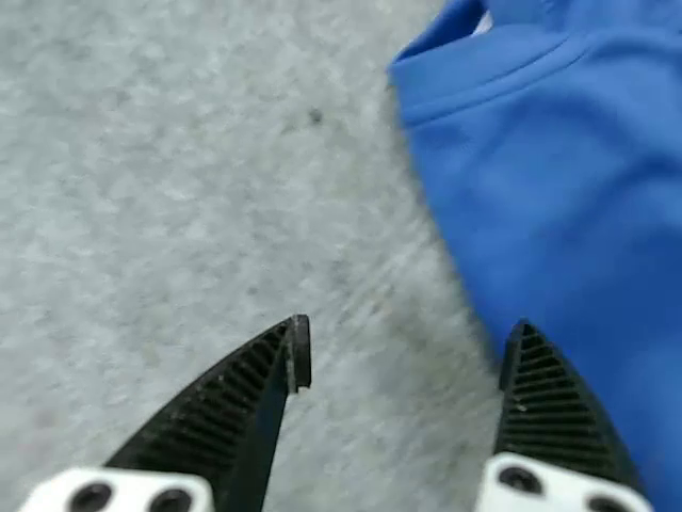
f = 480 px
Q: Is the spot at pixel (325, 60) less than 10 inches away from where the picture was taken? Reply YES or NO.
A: YES
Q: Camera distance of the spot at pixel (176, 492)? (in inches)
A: 2.9 inches
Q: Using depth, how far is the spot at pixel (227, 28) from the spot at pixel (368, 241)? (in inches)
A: 4.0 inches
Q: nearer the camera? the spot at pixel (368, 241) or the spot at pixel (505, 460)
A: the spot at pixel (505, 460)
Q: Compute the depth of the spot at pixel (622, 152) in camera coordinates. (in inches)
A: 6.9 inches
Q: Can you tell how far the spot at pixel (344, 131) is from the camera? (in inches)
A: 7.6 inches
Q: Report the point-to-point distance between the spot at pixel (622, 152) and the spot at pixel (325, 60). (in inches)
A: 4.6 inches
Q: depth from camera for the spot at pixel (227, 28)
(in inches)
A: 7.7 inches
